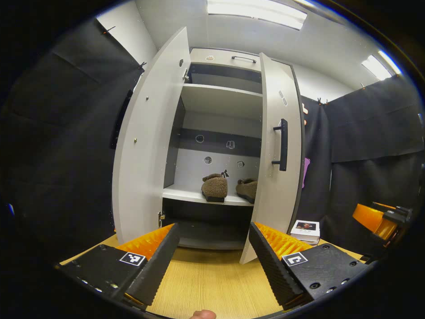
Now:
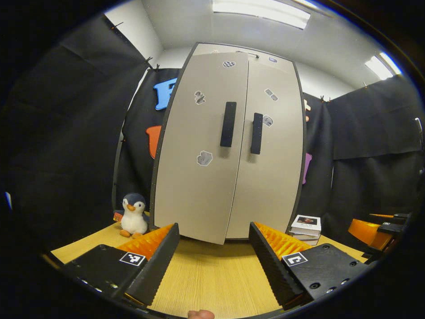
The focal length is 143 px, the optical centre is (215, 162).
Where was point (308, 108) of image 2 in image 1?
[306, 112]
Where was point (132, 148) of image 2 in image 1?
hidden
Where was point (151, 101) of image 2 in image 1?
hidden
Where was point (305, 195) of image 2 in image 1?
[305, 199]
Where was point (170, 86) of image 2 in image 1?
hidden
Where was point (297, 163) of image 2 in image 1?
[295, 166]
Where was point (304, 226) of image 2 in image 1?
[303, 232]
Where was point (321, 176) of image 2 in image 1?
[321, 178]
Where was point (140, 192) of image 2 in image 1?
hidden
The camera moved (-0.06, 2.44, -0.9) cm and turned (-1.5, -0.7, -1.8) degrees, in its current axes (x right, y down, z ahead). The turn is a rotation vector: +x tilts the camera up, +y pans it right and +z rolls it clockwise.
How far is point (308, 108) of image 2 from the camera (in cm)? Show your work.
Match in image 1: (306, 112)
Lens distortion: too large to triangulate
Depth by eye ≈ 95.2 cm
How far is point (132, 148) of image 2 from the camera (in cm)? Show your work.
Match in image 1: hidden, so can't triangulate
Depth by eye ≈ 93.4 cm
